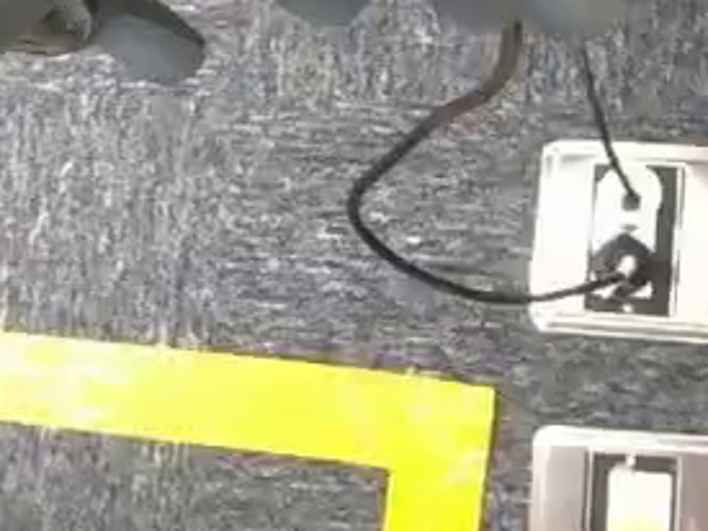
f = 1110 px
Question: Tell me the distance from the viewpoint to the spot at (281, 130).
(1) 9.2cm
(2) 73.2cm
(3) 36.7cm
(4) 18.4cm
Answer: (2)

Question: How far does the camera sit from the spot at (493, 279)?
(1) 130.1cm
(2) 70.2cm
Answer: (2)

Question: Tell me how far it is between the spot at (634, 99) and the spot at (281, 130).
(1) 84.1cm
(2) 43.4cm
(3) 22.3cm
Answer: (3)

